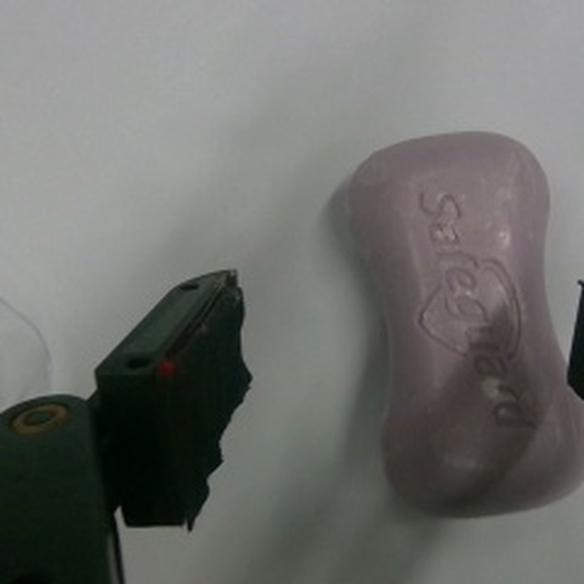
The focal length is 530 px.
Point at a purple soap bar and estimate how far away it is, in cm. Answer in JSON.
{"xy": [487, 431], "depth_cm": 11.5}
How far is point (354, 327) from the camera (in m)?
0.150
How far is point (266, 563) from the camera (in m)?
0.143
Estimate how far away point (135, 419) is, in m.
0.069
